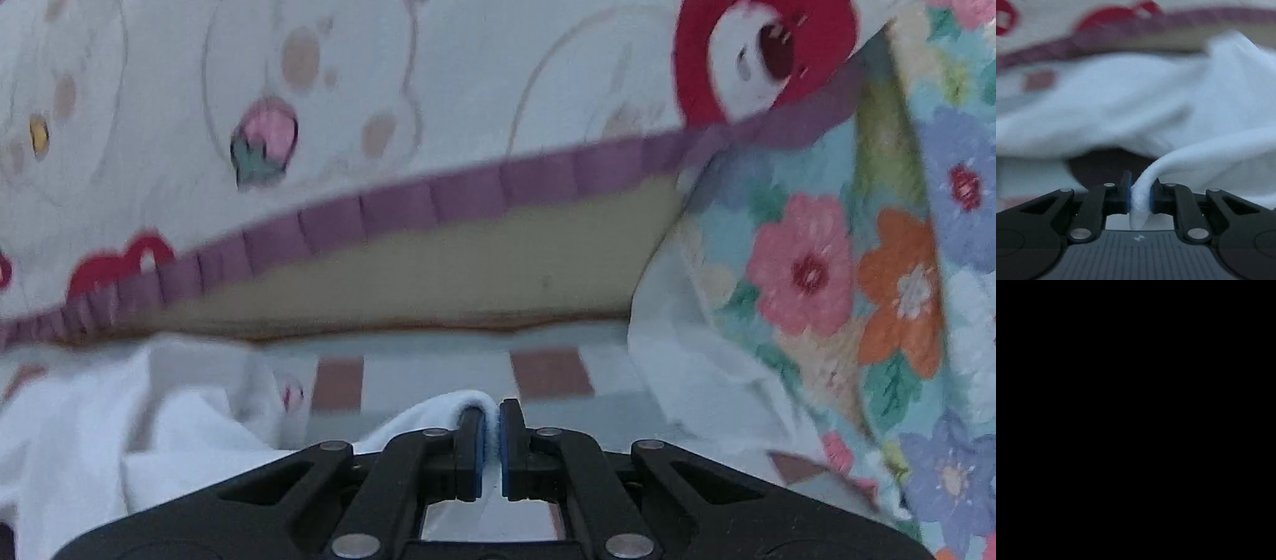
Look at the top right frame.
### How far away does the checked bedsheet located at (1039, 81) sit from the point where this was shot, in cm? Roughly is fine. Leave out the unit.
34

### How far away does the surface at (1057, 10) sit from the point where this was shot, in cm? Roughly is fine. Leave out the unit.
32

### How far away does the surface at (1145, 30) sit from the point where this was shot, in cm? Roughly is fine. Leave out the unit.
40

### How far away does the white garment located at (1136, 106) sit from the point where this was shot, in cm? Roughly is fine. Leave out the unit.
22

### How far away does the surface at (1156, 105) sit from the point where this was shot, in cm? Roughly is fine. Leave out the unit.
22

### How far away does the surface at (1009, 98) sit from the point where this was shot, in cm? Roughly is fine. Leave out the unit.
30

